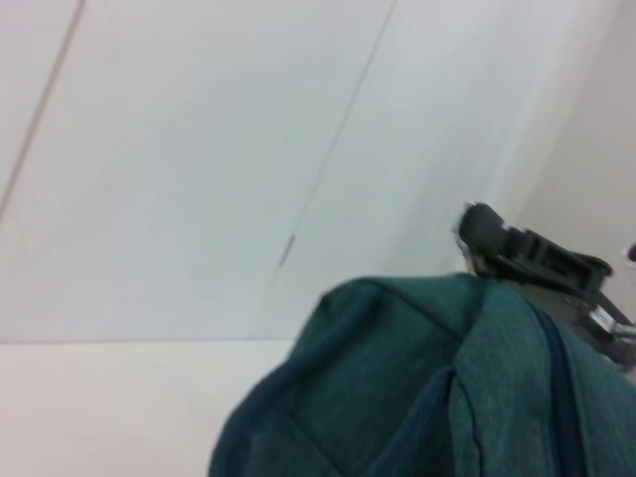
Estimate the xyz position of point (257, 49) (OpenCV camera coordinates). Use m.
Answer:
(-0.049, -0.174, 0.549)

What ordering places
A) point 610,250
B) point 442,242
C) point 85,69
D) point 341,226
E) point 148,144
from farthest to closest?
point 610,250, point 442,242, point 341,226, point 148,144, point 85,69

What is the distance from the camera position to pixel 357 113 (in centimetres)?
72.6

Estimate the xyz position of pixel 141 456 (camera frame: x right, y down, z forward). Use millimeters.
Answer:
(-107, 135, 383)

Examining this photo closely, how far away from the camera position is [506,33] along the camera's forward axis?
969mm

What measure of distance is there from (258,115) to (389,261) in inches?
18.08

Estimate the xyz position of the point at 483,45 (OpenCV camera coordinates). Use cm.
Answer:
(25.8, -29.6, 92.1)

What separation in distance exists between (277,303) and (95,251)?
0.305 metres

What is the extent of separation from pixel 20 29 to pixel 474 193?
93.2cm

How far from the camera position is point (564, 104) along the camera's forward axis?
1.428 metres

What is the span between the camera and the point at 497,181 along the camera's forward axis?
49.06 inches

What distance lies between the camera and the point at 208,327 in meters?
0.662

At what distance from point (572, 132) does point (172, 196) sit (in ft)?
4.256

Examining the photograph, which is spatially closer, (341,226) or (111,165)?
(111,165)

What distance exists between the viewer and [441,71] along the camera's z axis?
84.9 centimetres

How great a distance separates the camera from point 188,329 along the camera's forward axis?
634 millimetres

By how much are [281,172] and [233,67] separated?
5.84 inches

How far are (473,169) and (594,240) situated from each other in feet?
1.893

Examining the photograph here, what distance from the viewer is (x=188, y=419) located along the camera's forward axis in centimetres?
46.1

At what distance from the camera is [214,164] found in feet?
1.853

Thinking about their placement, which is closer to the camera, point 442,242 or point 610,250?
point 442,242

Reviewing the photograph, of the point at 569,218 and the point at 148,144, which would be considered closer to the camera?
the point at 148,144

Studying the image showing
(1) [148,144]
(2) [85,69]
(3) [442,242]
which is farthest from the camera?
(3) [442,242]
